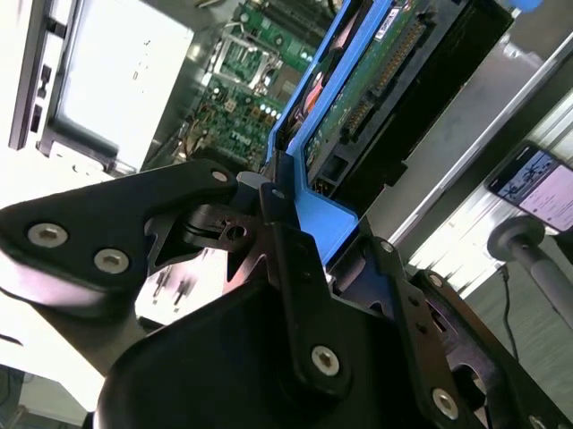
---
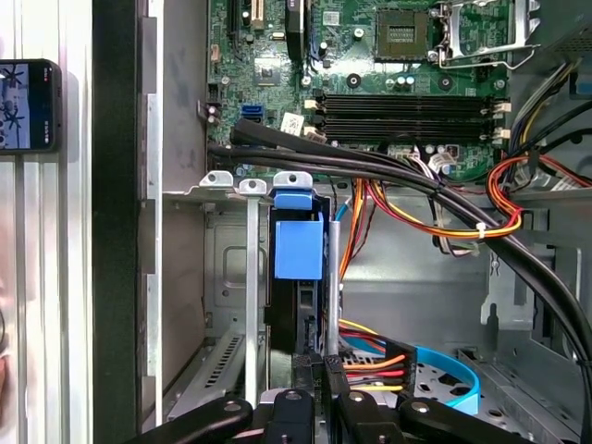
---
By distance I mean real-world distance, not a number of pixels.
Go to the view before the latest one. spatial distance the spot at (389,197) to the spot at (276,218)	33 centimeters
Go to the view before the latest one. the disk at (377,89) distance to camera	12 centimeters
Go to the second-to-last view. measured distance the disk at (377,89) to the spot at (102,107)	25 centimeters
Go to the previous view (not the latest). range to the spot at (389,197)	41 centimeters
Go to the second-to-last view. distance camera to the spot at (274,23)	38 centimeters
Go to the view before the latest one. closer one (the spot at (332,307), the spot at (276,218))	The spot at (332,307)
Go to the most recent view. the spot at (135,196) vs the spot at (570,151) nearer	The spot at (135,196)
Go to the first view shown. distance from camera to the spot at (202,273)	58 centimeters
